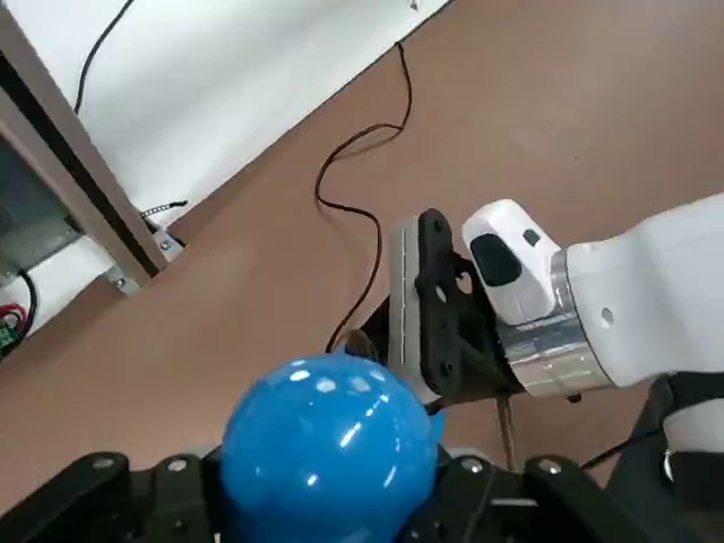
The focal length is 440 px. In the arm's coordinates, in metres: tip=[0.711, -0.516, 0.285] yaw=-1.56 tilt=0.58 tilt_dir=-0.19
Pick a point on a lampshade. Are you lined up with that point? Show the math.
Lampshade: at (329, 442)
Going straight down, the gripper lands at: (340, 419)
Error right in the image ≈ -0.006 m
Error up in the image ≈ -0.012 m
Image right, in the arm's axes = (cos(yaw), sin(yaw)) = (cos(-1.56), sin(-1.56)) = (0.011, -1.000)
Image up, in the arm's axes = (-sin(yaw), cos(yaw)) = (1.000, 0.011)
Move = error right · image right + error up · image up = -0.006 · (0.011, -1.000) + (-0.012) · (1.000, 0.011) = (-0.012, 0.006) m
Goal = tip + move = (0.711, -0.516) + (-0.012, 0.006) = (0.699, -0.510) m
Distance to move = √((-0.012)² + 0.006²) = 0.013 m
Lined up (within 0.02 m)? 0.013 < 0.02, so yes
